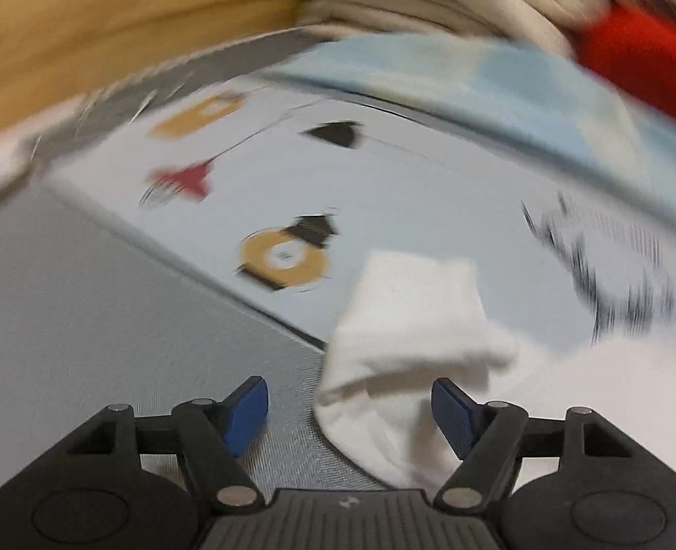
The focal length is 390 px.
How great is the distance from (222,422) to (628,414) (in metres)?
0.222

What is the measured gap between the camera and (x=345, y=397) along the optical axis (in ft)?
0.524

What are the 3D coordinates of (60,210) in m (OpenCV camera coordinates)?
(-0.252, -0.061, 0.278)

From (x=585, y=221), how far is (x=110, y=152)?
1.605 ft

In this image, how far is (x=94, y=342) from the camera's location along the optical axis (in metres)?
0.188

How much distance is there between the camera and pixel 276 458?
153mm

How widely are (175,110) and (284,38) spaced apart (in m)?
0.378

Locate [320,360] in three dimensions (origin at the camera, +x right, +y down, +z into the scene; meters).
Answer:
(-0.009, 0.044, 0.192)

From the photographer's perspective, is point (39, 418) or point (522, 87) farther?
point (522, 87)

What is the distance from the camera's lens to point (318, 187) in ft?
0.995

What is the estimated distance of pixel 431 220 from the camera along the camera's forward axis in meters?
0.282

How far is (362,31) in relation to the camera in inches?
25.61

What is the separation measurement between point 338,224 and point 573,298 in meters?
0.177

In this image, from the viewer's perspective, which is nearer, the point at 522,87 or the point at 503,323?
the point at 503,323

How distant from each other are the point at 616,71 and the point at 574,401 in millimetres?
612

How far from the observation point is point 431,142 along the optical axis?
1.249 feet

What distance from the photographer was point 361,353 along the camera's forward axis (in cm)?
16.1

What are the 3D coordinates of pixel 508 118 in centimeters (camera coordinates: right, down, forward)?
(21.6, -20.2, 42.6)

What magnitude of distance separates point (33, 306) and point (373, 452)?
0.238 meters

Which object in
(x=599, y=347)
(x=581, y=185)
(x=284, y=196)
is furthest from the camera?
(x=581, y=185)

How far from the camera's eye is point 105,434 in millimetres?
77

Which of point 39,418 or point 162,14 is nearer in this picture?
point 39,418

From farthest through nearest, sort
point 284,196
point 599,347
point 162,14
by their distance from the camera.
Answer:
1. point 162,14
2. point 284,196
3. point 599,347
